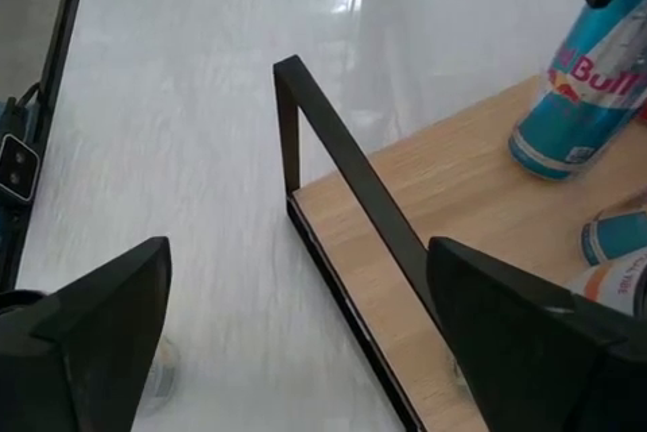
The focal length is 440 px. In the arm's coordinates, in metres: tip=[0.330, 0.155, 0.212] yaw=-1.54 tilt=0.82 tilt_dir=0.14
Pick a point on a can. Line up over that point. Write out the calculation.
Can: at (623, 41)
Spot straight below the gripper: (313, 353)
Error right in the picture: about 0.159 m
Error up in the picture: about 0.126 m
Picture right, in the arm's axes = (cos(yaw), sin(yaw)) = (cos(-1.54), sin(-1.54)) = (0.031, -1.000)
Picture up, in the arm's axes = (-sin(yaw), cos(yaw)) = (1.000, 0.031)
Move = error right * picture right + error up * picture up = 0.159 * (0.031, -1.000) + 0.126 * (1.000, 0.031) = (0.131, -0.155) m
New position = tip + move = (0.330, 0.155) + (0.131, -0.155) = (0.461, 0.000) m
Distance to move = sqrt(0.131^2 + (-0.155)^2) = 0.203 m
Lined up before moving (within 0.02 m)? 0.203 >= 0.02, so no
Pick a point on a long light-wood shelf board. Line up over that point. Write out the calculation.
Long light-wood shelf board: at (471, 197)
Spot straight below the gripper: (313, 353)
Error right in the picture: about 0.107 m
Error up in the picture: about 0.089 m
Picture right, in the arm's axes = (cos(yaw), sin(yaw)) = (cos(-1.54), sin(-1.54)) = (0.031, -1.000)
Picture up, in the arm's axes = (-sin(yaw), cos(yaw)) = (1.000, 0.031)
Move = error right * picture right + error up * picture up = 0.107 * (0.031, -1.000) + 0.089 * (1.000, 0.031) = (0.092, -0.104) m
New position = tip + move = (0.330, 0.155) + (0.092, -0.104) = (0.422, 0.051) m
Distance to move = sqrt(0.092^2 + (-0.104)^2) = 0.139 m
Lined up before moving (within 0.02 m)? 0.139 >= 0.02, so no
